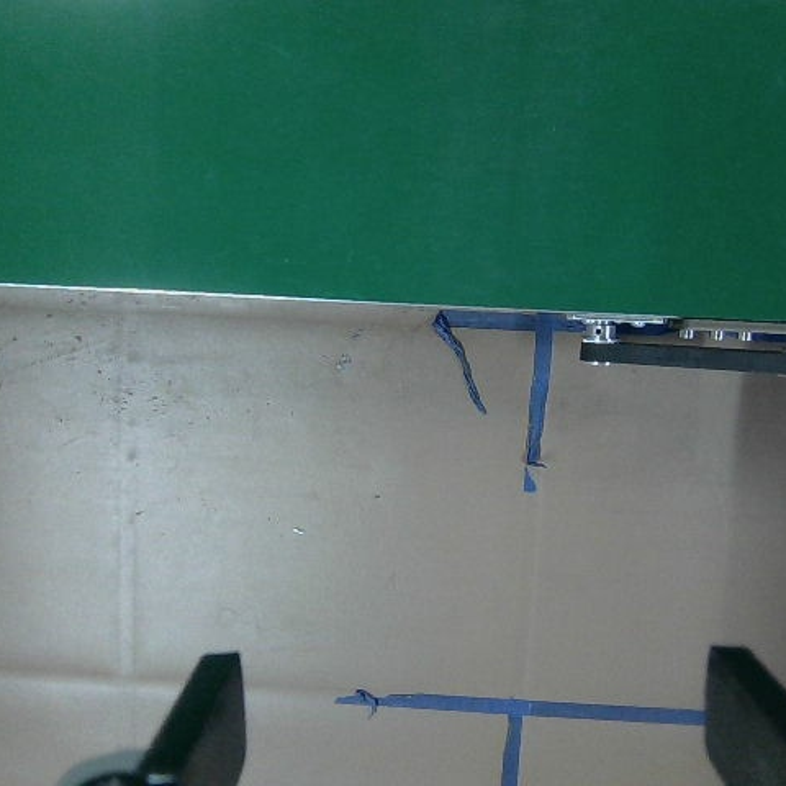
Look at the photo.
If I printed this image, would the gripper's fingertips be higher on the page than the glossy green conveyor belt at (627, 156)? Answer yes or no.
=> No
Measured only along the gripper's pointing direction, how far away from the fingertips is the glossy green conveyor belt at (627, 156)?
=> 226 millimeters
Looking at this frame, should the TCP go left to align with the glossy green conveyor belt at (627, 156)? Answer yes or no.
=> No
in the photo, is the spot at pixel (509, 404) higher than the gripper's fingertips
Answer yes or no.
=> Yes
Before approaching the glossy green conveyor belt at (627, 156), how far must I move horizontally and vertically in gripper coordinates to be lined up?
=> Right by 91 millimeters, up by 148 millimeters
